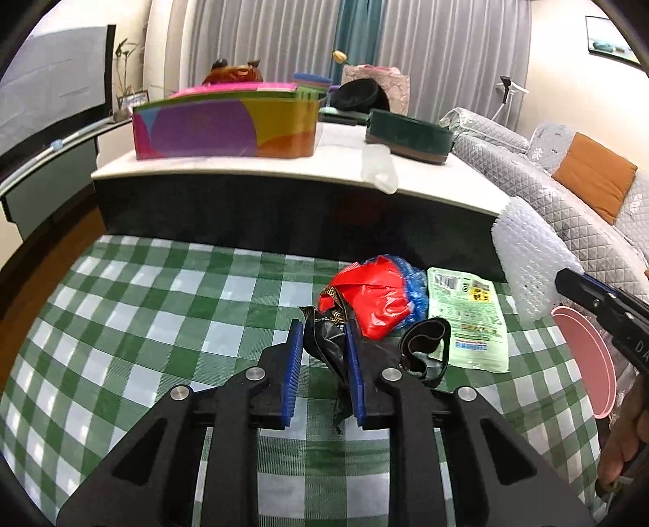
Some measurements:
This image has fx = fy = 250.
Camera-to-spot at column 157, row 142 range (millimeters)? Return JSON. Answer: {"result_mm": 223}
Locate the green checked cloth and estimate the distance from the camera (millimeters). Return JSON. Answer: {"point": [162, 316], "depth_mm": 193}
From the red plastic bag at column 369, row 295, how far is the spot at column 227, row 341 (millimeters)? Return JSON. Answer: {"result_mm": 122}
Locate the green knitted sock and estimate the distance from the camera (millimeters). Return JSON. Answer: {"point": null, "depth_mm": null}
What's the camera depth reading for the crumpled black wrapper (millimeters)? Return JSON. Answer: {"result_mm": 109}
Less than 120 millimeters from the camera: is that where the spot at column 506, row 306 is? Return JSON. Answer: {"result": false}
